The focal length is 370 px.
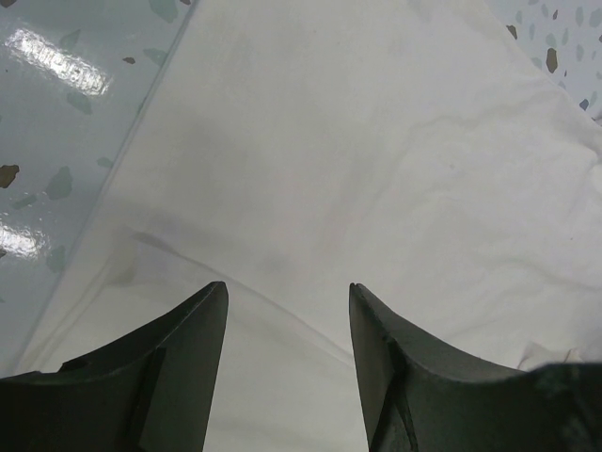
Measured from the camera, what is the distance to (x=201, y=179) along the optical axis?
20.7 cm

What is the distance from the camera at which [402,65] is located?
0.824ft

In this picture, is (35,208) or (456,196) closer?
(35,208)

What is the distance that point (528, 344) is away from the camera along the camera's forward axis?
40.1cm

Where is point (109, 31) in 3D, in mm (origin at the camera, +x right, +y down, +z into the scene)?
(-95, -94, 173)

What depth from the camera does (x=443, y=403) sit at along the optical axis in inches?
2.01

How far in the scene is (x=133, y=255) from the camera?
0.654 ft

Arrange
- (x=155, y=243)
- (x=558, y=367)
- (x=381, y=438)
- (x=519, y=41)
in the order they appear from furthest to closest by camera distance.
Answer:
1. (x=519, y=41)
2. (x=155, y=243)
3. (x=381, y=438)
4. (x=558, y=367)

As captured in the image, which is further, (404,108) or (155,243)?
(404,108)

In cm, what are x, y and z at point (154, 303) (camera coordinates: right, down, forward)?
(-8.8, 4.3, 21.0)

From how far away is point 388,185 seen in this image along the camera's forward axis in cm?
26.7

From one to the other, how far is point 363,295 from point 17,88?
17.6 cm

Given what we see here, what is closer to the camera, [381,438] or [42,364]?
[381,438]

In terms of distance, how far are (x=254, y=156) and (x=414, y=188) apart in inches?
5.07

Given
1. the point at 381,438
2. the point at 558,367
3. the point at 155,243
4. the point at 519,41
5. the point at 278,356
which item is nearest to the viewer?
the point at 558,367

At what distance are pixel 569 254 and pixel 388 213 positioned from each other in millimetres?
265

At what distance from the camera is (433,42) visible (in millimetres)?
259

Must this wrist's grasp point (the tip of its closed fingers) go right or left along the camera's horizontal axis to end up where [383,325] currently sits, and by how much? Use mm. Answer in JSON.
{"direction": "right", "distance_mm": 28}

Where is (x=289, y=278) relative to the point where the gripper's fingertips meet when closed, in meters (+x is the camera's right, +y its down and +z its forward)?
(-0.004, 0.008, 0.098)

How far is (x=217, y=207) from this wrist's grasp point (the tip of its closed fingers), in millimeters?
88

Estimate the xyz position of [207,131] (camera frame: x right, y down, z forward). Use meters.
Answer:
(-0.055, -0.054, 0.203)

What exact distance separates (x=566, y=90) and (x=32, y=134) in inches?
16.38

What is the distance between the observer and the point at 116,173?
0.187m

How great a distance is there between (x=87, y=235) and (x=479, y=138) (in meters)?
0.289

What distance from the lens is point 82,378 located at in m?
0.058

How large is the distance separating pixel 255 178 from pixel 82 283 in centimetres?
10.9

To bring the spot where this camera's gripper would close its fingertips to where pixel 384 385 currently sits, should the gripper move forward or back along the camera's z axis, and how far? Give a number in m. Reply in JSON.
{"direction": "back", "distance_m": 0.063}
